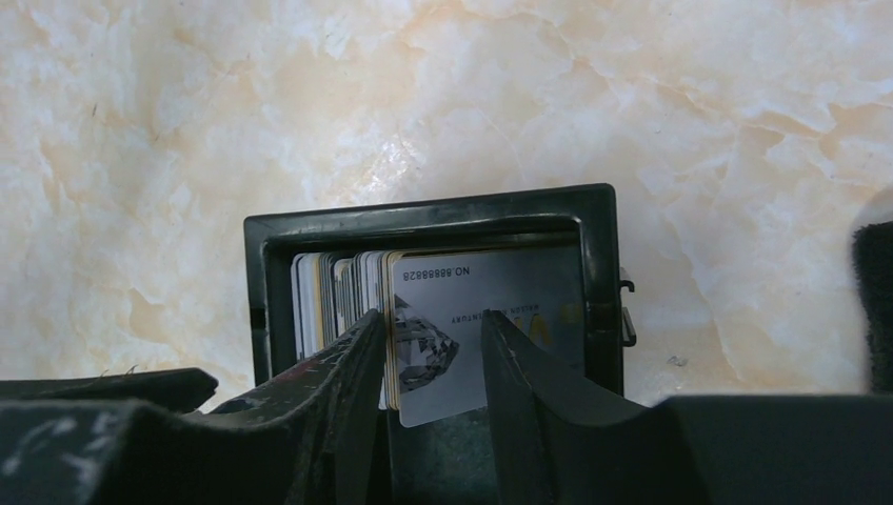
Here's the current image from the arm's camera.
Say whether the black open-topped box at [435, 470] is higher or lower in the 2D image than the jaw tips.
Lower.
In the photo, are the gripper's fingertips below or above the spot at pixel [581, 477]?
Above.
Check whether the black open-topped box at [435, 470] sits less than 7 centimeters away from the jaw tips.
No.
